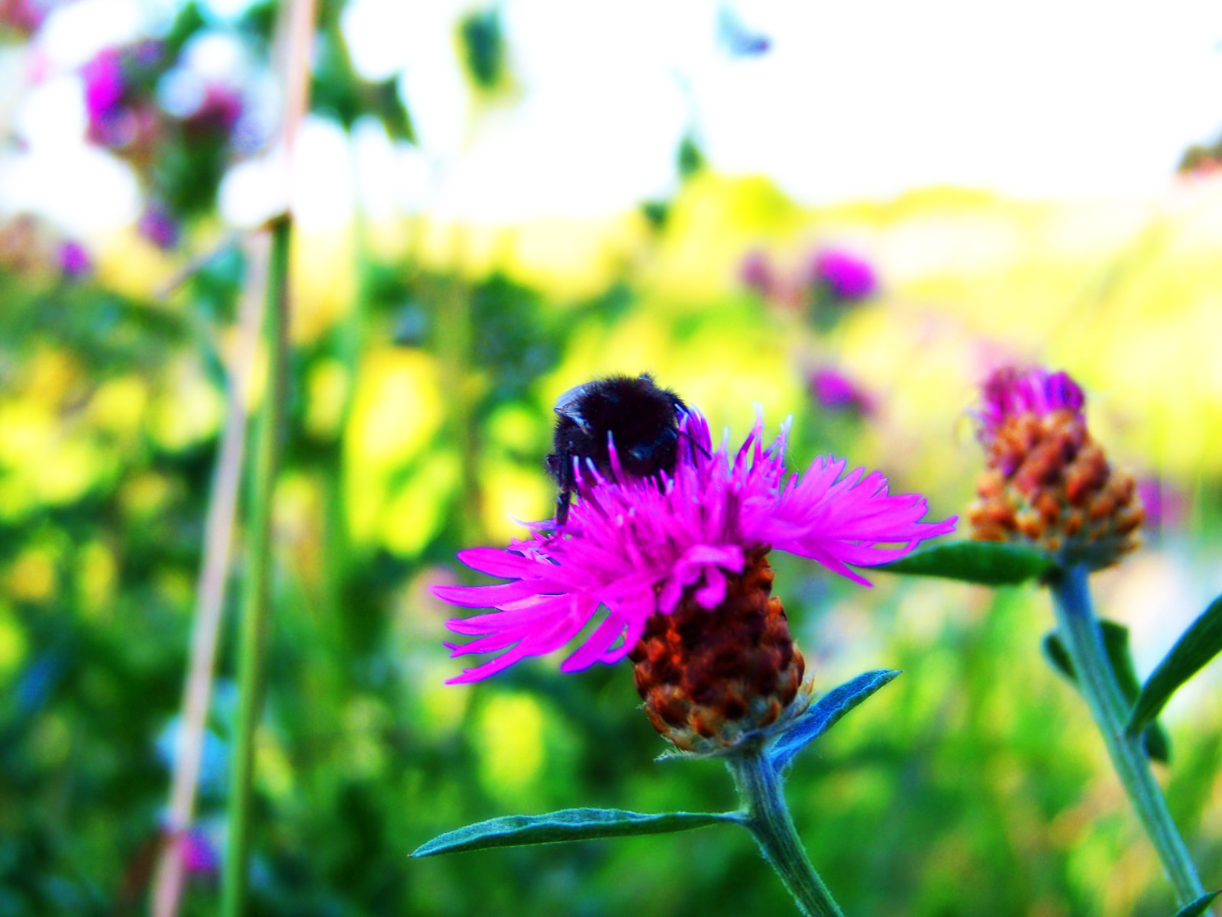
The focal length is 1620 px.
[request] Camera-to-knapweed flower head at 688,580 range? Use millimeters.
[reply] 132
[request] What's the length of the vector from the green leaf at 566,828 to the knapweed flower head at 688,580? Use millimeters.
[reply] 24
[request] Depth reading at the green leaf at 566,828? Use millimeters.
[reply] 118
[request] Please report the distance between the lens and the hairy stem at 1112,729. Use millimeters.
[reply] 136
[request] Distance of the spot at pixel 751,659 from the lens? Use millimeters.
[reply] 137
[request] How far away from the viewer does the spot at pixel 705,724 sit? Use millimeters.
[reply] 135
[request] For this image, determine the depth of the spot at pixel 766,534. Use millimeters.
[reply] 135
